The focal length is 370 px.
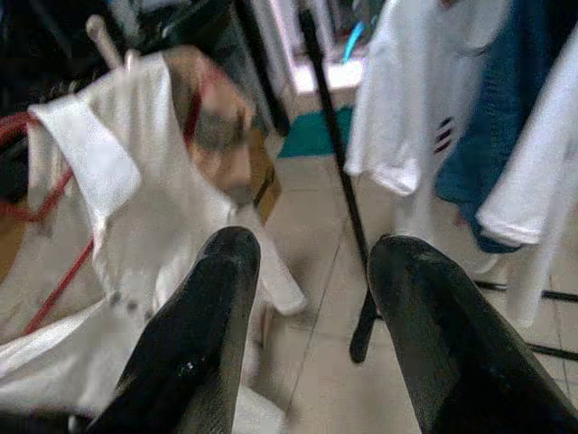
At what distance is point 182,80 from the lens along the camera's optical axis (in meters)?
0.371

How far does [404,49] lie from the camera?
39.4 cm

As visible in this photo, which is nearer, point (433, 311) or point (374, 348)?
point (433, 311)

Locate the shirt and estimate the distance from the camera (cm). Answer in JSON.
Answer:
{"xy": [108, 217], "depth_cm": 32.4}

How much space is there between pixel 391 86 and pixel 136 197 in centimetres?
30.4

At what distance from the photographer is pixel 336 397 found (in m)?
0.815

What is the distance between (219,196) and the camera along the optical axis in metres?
0.425

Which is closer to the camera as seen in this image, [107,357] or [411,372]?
[411,372]

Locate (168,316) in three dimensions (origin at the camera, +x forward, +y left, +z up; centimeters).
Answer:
(6.4, 2.1, -1.8)

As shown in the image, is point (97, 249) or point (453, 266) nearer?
point (453, 266)

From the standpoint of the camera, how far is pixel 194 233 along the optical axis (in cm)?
42.5

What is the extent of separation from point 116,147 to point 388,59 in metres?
0.299

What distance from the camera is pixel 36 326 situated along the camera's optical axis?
1.069 feet

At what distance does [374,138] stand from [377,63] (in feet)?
0.298

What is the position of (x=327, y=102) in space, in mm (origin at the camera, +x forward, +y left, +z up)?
(643, -68, 195)

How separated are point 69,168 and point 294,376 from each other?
73.9cm

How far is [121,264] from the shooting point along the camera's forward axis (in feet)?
1.174

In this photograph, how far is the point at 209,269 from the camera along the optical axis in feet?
0.241
